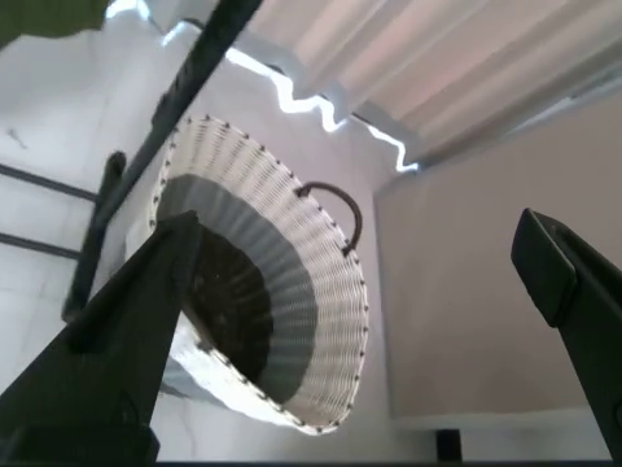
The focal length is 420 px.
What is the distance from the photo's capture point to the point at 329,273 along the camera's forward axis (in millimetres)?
800

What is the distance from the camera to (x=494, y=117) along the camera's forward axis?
4.774 feet

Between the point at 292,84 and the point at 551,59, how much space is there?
32.71 inches

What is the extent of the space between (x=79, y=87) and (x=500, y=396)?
1305 mm

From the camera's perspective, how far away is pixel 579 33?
1.174 m

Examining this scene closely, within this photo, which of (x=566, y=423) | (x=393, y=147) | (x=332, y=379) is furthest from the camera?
(x=393, y=147)

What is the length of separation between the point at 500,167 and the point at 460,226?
0.208 m

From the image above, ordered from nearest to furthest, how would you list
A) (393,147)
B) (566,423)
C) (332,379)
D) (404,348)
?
(332,379) → (566,423) → (404,348) → (393,147)

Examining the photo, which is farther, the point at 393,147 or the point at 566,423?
the point at 393,147

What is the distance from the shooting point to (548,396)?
962 mm

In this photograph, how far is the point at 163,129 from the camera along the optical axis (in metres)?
0.609

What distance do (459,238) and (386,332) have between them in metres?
0.386

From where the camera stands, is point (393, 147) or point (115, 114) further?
point (393, 147)

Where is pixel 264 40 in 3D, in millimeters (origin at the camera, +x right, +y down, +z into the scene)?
(-145, -611, 1334)

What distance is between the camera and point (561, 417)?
93.6cm

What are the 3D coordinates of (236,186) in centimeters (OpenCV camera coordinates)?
(-14.2, -9.0, 80.8)

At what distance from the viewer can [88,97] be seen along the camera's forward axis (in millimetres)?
1043

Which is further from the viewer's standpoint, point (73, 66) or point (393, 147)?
point (393, 147)

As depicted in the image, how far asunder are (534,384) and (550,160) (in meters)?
0.590

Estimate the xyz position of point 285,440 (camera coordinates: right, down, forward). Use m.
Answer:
(-0.063, 0.521, 1.055)

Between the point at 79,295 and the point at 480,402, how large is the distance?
3.272 ft

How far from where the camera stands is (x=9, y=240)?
861 mm

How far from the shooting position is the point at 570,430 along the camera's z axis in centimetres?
102.1
